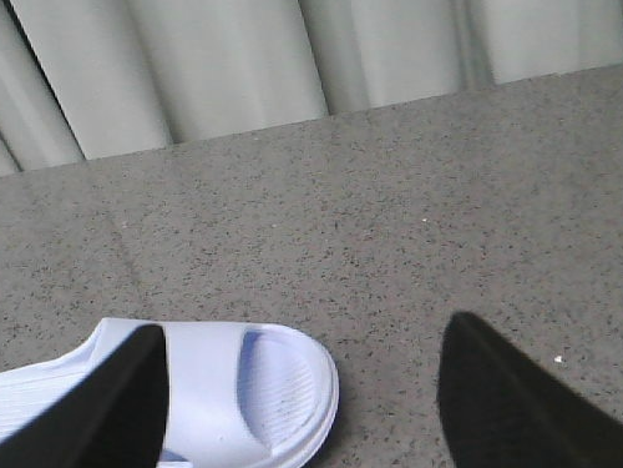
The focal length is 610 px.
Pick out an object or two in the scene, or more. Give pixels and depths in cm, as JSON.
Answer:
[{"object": "slipper", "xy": [216, 397], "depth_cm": 30.2}]

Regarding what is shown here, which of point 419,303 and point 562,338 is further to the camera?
point 419,303

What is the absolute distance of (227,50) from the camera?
0.593 m

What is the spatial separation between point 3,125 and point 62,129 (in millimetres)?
67

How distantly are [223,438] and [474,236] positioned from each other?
0.222 metres

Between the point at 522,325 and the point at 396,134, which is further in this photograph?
the point at 396,134

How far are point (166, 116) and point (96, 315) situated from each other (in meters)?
0.273

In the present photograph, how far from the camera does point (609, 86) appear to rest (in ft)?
1.797

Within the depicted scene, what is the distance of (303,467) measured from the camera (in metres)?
0.311

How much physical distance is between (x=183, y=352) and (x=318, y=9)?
14.97 inches

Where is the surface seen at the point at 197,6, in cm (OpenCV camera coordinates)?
(-11.0, -21.8, 57.5)

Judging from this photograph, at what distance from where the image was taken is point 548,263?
387 mm

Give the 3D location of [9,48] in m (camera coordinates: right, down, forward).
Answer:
(-0.289, -0.177, 0.575)

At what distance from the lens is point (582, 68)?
585 mm

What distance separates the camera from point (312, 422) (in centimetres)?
29.7

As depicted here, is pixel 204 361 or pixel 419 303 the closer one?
pixel 204 361

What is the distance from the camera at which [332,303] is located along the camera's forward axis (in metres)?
0.398

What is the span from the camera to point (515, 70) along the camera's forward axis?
1.952 ft
